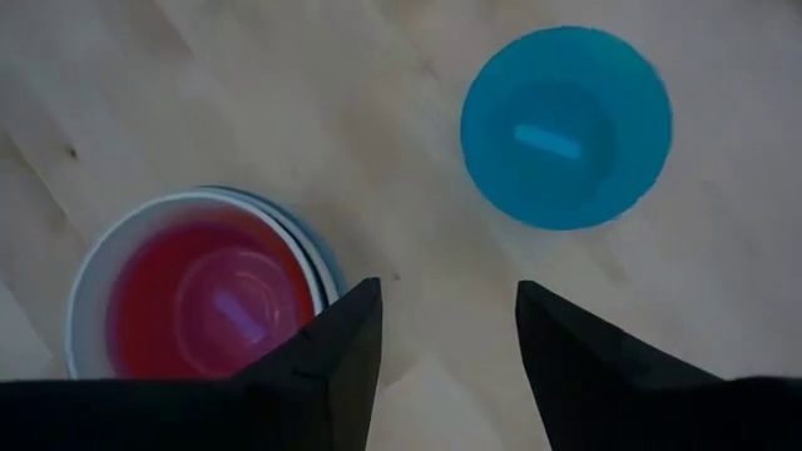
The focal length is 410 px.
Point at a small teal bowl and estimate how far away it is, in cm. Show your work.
Pixel: (567, 124)
Endpoints: (491, 202), (638, 55)
Apparent size = sqrt((638 - 491)^2 + (202 - 55)^2) = 208 px
True size ≈ 12.9 cm
Depth = focal length * true size / apparent size = 410 * 12.9 / 208 = 25.4 cm
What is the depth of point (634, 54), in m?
0.253
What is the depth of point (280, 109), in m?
0.315
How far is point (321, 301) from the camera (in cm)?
22.9
